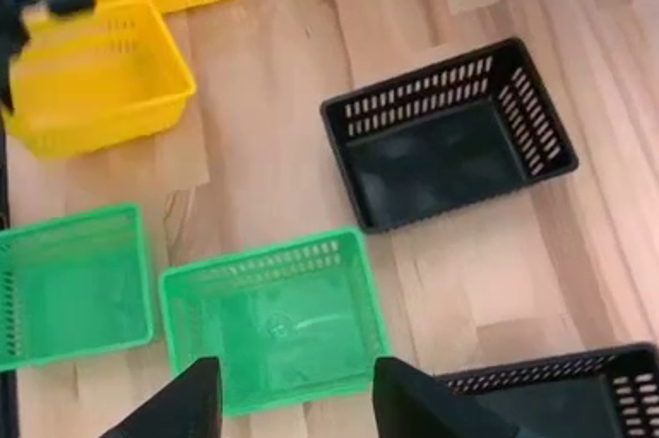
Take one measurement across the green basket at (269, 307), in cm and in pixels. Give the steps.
Physical size ≈ 15.1 cm
Edge pixels: (170, 351), (377, 304)
Size in pixels = √((377 - 170)² + (351 - 304)²) = 212 px
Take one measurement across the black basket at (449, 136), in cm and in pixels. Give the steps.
Physical size ≈ 11.1 cm
Edge pixels: (425, 67), (472, 203)
Size in pixels = √((472 - 425)² + (203 - 67)²) = 144 px
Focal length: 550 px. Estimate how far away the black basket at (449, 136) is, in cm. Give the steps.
Depth = focal length · physical size / size in pixels = 550 · 11.1 / 144 = 42.4 cm
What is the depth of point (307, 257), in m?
0.42
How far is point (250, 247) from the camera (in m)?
0.46
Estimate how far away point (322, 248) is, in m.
0.41
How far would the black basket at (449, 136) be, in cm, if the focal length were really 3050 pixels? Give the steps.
Depth = focal length · physical size / size in pixels = 3050 · 11.1 / 144 = 235.1 cm
